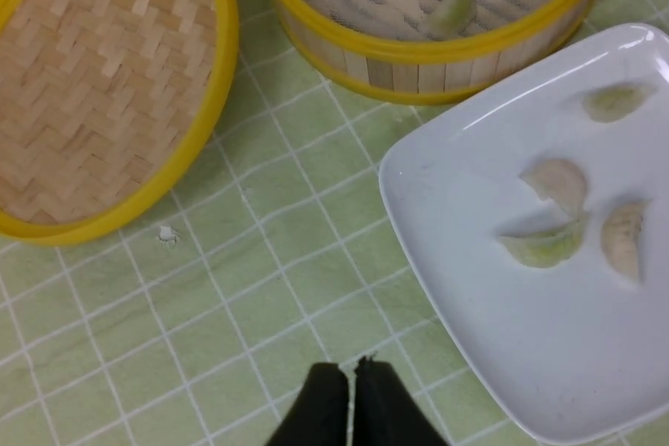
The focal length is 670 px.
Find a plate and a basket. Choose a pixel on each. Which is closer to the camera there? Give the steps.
Plate: at (591, 348), depth: about 43.4 cm
Basket: at (353, 10), depth: about 49.6 cm
Depths: 43.4 < 49.6
Closer to the camera: plate
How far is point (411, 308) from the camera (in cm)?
45.8
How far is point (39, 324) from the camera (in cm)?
48.8
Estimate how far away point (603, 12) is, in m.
0.502
